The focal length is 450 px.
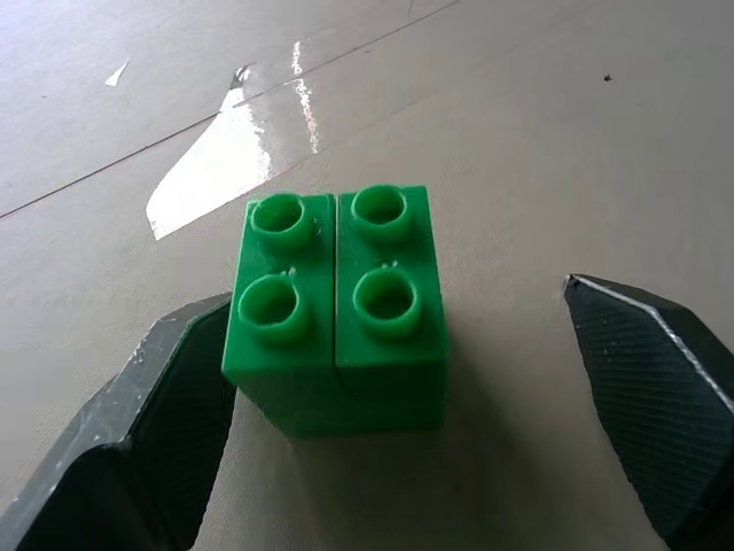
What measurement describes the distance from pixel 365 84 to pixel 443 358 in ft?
0.42

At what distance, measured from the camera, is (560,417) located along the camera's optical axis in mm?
90

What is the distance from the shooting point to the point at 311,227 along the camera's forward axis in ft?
0.26

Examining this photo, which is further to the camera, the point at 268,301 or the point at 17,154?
the point at 17,154

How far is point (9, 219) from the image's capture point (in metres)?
0.14

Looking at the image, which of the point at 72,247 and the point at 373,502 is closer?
the point at 373,502

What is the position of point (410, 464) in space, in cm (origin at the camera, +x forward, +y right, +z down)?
(8.8, 0.8, 3.7)

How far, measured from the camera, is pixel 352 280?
0.07 m

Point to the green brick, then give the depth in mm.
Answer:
(342, 310), 70 mm

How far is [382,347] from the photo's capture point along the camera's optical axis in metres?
0.07

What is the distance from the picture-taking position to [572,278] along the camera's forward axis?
10.2cm

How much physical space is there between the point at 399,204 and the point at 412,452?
49 millimetres

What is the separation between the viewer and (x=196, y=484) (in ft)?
0.23

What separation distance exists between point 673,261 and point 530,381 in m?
0.05

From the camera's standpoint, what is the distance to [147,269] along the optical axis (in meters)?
0.12

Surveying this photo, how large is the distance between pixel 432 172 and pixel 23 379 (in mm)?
119

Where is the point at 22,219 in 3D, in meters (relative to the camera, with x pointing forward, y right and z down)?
(0.144, -0.111, -0.019)

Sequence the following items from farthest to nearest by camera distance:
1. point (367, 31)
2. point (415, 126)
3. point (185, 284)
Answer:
point (367, 31) > point (415, 126) > point (185, 284)
